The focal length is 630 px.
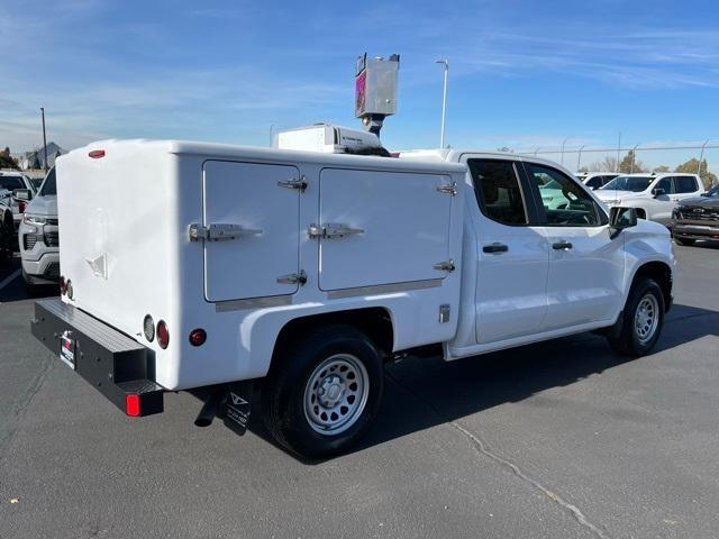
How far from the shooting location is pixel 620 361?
639 centimetres

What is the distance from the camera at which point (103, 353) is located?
3.46 meters

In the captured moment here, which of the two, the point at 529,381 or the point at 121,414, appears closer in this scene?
the point at 121,414

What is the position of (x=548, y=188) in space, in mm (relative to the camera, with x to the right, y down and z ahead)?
(1656, -713, 5492)

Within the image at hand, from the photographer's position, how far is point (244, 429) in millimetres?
3701

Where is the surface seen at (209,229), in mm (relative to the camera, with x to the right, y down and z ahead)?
(-764, -203, 3199)

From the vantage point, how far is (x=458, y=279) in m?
4.46

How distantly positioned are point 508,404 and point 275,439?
204 cm

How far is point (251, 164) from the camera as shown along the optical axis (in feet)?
10.8

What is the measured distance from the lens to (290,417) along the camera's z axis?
369 cm

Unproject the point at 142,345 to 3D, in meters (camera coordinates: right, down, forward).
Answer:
(-1.21, 0.42, 3.50)

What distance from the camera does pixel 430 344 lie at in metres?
4.47

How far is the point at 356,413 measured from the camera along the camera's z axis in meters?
4.09

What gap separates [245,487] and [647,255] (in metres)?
4.62

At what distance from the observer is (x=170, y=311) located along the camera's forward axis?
3215mm

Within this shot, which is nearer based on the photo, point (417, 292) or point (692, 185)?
point (417, 292)

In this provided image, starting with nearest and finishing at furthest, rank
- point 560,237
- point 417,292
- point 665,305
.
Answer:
point 417,292
point 560,237
point 665,305

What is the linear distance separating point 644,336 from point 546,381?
1.56m

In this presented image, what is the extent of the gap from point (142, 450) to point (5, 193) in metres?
13.3

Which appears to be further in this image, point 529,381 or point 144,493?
point 529,381

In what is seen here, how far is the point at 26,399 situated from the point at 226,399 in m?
2.11

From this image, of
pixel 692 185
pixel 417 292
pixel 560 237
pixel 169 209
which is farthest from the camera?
pixel 692 185

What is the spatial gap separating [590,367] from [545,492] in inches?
111
